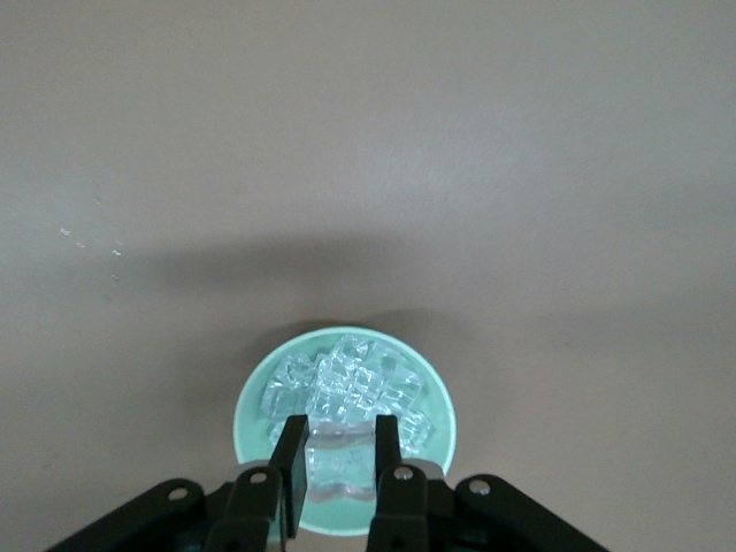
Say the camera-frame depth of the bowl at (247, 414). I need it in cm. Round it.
The depth is 28 centimeters.
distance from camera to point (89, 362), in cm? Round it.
Approximately 32 centimeters.
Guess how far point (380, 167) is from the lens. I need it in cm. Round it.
Looks like 30 centimeters.
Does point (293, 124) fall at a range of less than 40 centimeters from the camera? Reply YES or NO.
YES
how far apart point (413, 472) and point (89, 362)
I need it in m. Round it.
It comes to 0.29 meters.
